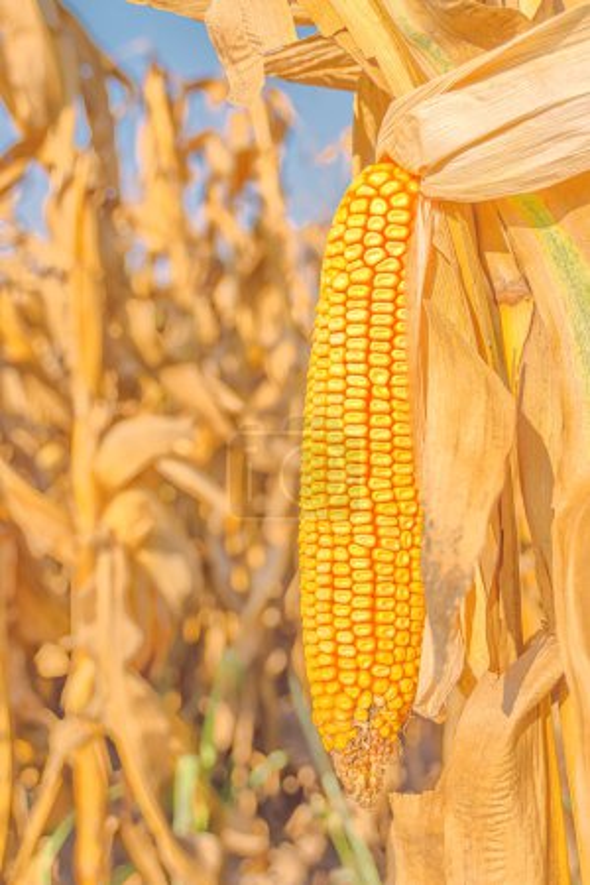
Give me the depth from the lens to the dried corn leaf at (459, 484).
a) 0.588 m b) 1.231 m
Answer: a
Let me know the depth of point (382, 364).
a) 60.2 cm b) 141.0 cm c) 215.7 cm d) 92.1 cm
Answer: a
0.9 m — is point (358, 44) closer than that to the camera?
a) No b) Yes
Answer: b
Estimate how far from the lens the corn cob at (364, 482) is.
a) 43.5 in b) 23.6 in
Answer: b
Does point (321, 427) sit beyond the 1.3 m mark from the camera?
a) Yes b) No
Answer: b
